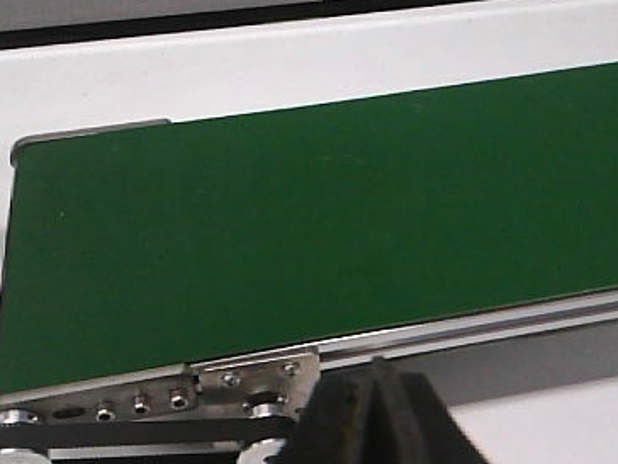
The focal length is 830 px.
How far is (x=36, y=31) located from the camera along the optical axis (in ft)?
2.008

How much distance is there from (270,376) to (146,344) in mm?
52

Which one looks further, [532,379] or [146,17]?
[146,17]

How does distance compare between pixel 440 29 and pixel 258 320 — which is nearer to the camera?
pixel 258 320

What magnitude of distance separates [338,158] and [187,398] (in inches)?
5.60

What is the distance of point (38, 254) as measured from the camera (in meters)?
0.382

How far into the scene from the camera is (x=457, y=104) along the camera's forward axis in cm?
43.7

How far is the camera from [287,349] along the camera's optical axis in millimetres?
341

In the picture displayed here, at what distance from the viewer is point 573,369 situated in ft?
1.330

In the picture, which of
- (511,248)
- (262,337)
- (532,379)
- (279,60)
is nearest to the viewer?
(262,337)

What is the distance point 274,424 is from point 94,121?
285 mm

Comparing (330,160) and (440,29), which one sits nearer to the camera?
(330,160)

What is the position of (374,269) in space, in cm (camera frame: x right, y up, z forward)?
(2.9, -1.6, 36.5)

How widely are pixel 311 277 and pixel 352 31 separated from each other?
0.297 metres

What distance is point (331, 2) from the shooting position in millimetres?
622

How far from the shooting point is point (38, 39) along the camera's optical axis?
2.016 ft

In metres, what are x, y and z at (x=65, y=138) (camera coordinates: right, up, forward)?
(-0.123, 0.047, 0.434)

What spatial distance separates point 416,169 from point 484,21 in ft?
0.818

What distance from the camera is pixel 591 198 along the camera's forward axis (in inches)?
15.23

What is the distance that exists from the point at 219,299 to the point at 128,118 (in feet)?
0.768

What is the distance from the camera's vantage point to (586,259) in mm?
362

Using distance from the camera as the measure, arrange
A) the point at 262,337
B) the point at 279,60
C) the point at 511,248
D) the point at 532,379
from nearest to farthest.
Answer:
1. the point at 262,337
2. the point at 511,248
3. the point at 532,379
4. the point at 279,60

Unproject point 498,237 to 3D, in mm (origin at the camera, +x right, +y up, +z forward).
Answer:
(86, -2, 374)
